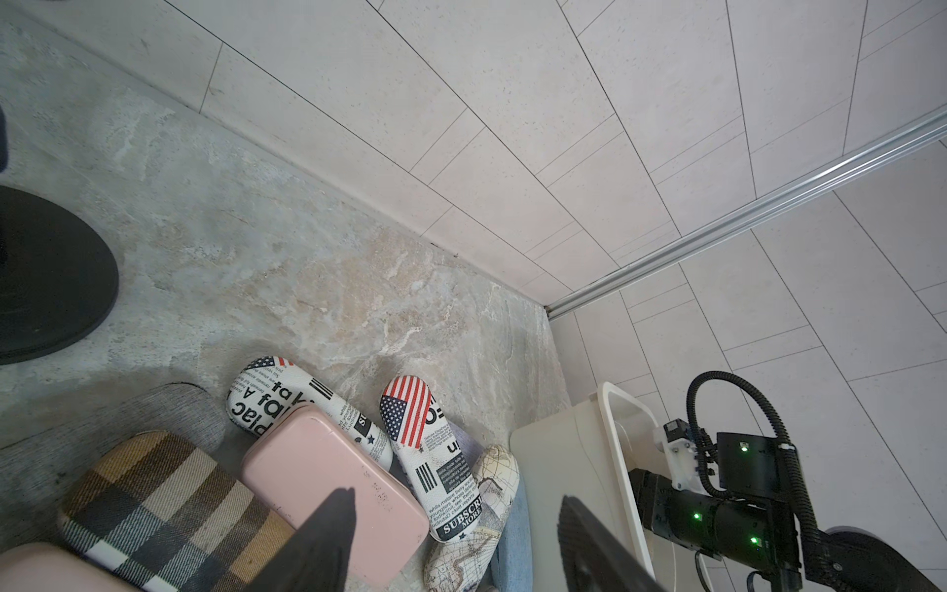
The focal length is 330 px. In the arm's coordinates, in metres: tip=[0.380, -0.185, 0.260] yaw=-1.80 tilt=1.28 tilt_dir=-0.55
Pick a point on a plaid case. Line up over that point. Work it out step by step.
Plaid case: pixel (159, 516)
Going straight down, the gripper lands at: (230, 547)
Error right in the image: about -0.042 m
Error up in the image: about 0.010 m
Image right, in the arm's axes = (cos(yaw), sin(yaw)) = (cos(-1.80), sin(-1.80)) = (-0.227, -0.974)
Image up, in the arm's axes = (-sin(yaw), cos(yaw)) = (0.974, -0.227)
Move = error right * image right + error up * image up = -0.042 * (-0.227, -0.974) + 0.010 * (0.974, -0.227) = (0.019, 0.039) m
Target = tip + move = (0.380, -0.185) + (0.019, 0.039) = (0.399, -0.146) m
Length of the move = sqrt(0.019^2 + 0.039^2) = 0.043 m
Lined up to begin with (within 0.02 m)? 0.043 >= 0.02, so no
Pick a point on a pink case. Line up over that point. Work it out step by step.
Pink case: pixel (304, 459)
Going straight down, the gripper lands at: (230, 547)
Error right in the image: about 0.029 m
Error up in the image: about 0.054 m
Image right, in the arm's axes = (cos(yaw), sin(yaw)) = (cos(-1.80), sin(-1.80)) = (-0.227, -0.974)
Image up, in the arm's axes = (-sin(yaw), cos(yaw)) = (0.974, -0.227)
Move = error right * image right + error up * image up = 0.029 * (-0.227, -0.974) + 0.054 * (0.974, -0.227) = (0.046, -0.041) m
Target = tip + move = (0.380, -0.185) + (0.046, -0.041) = (0.426, -0.226) m
Length of the move = sqrt(0.046^2 + (-0.041)^2) = 0.062 m
Lined up to begin with (within 0.02 m)? 0.062 >= 0.02, so no
